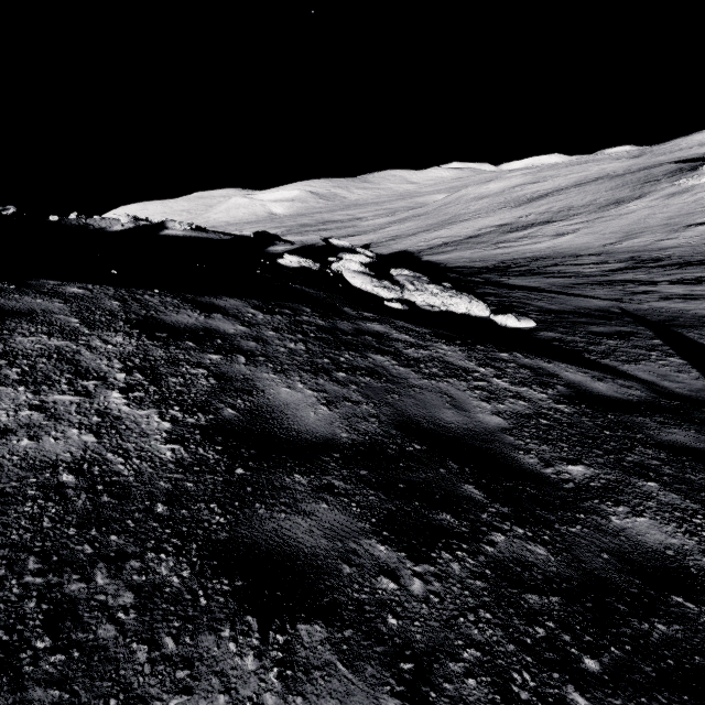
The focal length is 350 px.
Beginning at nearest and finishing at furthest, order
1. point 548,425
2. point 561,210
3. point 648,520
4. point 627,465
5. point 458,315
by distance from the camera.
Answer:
1. point 648,520
2. point 627,465
3. point 548,425
4. point 458,315
5. point 561,210

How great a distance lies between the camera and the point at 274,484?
7.95ft

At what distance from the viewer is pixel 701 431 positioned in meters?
4.09

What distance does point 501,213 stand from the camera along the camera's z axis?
44.9 meters

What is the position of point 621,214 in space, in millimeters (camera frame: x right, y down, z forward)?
(20988, -10773, 27469)

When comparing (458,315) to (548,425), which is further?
(458,315)

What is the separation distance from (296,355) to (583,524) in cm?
317

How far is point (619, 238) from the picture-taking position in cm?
2198

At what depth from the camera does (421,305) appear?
871 centimetres

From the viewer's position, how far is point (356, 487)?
99.4 inches

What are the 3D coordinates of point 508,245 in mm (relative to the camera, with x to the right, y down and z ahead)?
(12934, -8912, 29250)

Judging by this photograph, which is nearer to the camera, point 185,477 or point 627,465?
point 185,477

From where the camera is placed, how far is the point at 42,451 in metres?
2.31

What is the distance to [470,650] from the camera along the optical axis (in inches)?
63.8

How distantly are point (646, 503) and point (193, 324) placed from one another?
4910mm

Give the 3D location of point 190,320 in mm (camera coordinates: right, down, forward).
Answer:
(-2105, -421, 4566)

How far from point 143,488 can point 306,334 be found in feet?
10.1

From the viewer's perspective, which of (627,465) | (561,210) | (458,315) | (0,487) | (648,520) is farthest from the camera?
(561,210)

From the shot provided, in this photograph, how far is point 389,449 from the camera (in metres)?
3.04

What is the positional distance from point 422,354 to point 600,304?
862 centimetres

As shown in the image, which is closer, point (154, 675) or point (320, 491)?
point (154, 675)

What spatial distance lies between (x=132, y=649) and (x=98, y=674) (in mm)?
117

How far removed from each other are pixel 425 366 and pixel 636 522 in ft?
8.86
